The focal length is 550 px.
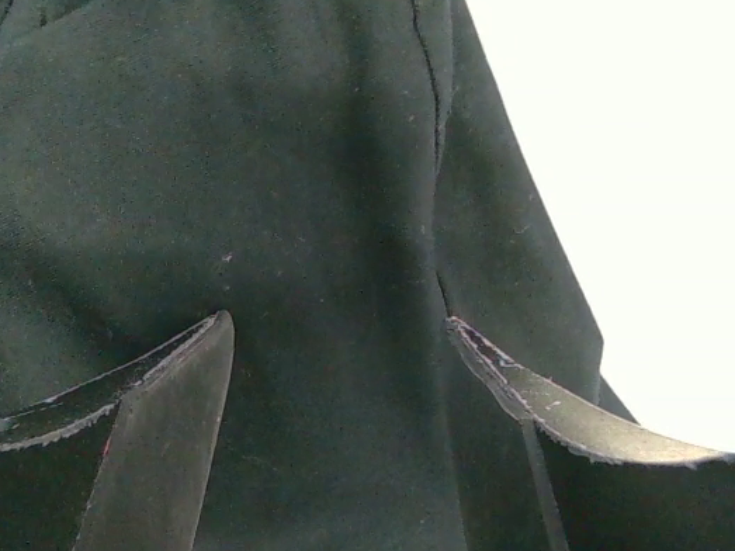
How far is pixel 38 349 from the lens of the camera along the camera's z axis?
0.427 ft

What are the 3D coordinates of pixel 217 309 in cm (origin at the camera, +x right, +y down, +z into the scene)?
(-4.0, 0.9, 14.5)

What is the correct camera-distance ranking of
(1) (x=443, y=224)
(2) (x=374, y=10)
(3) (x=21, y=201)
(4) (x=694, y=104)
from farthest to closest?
(4) (x=694, y=104)
(1) (x=443, y=224)
(2) (x=374, y=10)
(3) (x=21, y=201)

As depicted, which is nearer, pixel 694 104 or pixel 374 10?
pixel 374 10

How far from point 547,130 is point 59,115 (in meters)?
0.148

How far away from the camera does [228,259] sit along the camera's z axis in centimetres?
14.3

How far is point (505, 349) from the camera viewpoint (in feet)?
0.593

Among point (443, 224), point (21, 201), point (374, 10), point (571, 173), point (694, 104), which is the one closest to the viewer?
point (21, 201)

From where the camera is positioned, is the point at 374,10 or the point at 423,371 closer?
the point at 374,10

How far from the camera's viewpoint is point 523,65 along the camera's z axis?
180 millimetres

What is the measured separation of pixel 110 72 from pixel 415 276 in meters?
0.096

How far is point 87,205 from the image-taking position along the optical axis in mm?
127

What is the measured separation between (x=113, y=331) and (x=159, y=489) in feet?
0.166

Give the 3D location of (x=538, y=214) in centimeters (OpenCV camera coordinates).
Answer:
(5.5, -2.0, 17.6)

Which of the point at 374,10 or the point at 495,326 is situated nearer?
the point at 374,10

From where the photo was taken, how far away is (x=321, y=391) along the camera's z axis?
0.162 meters

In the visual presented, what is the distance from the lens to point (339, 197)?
0.153 m

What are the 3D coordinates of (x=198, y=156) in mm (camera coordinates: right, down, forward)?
(-42, -30, 135)

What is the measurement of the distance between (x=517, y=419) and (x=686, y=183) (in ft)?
0.605

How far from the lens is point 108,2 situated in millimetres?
122

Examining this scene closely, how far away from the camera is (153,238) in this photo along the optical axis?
0.134m

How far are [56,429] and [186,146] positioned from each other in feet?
0.266

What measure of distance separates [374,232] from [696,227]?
0.497 ft
